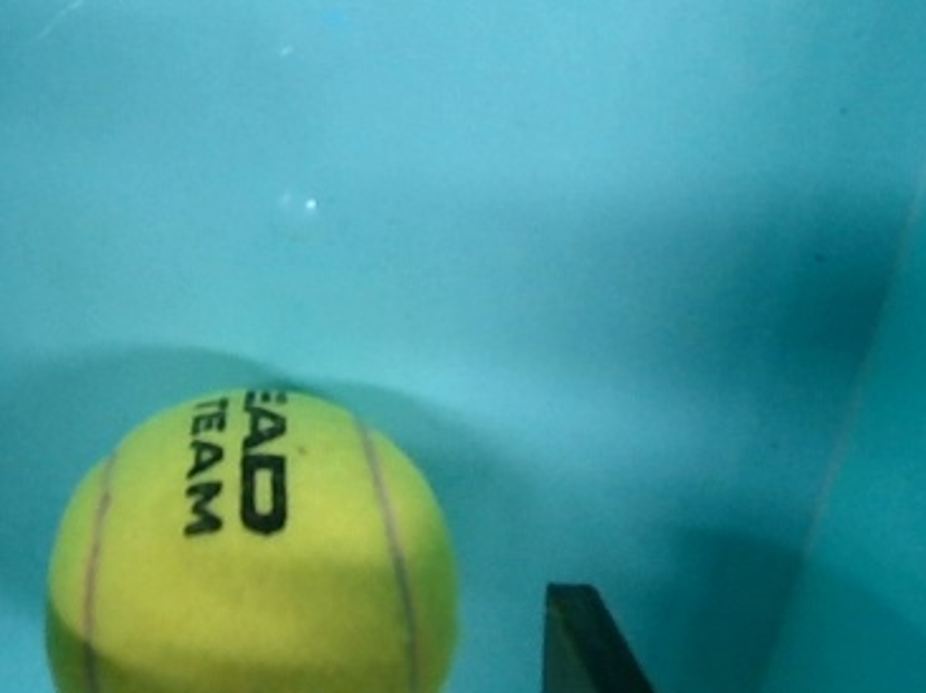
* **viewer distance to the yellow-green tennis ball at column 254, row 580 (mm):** 132
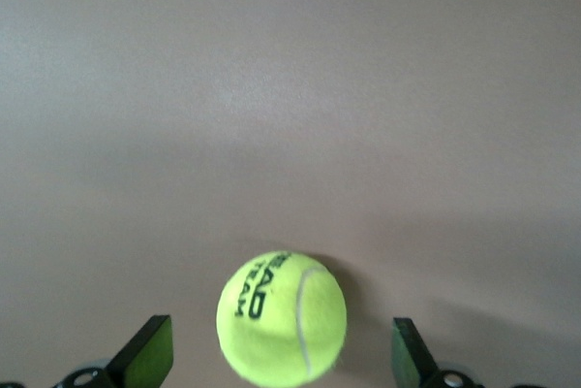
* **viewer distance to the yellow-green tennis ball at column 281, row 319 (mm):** 173
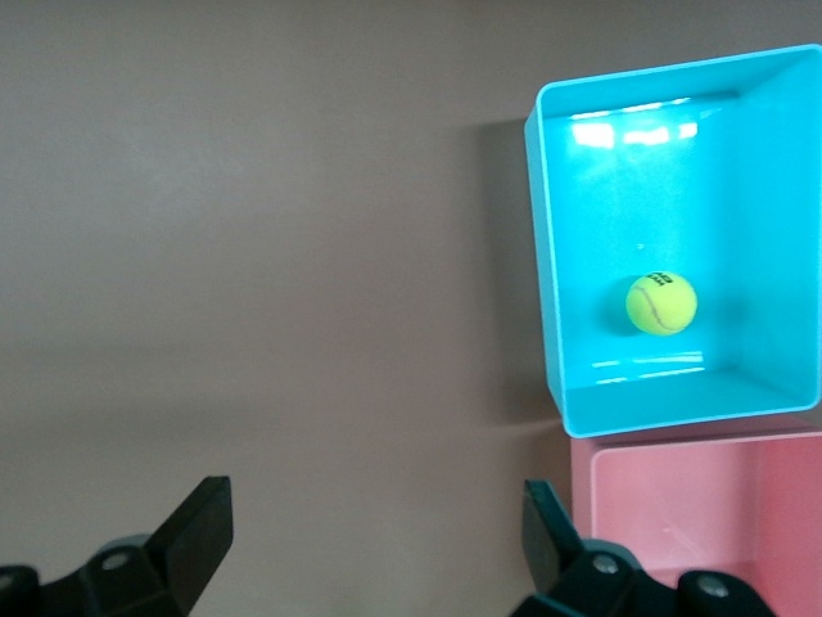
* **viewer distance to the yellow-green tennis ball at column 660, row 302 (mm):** 484
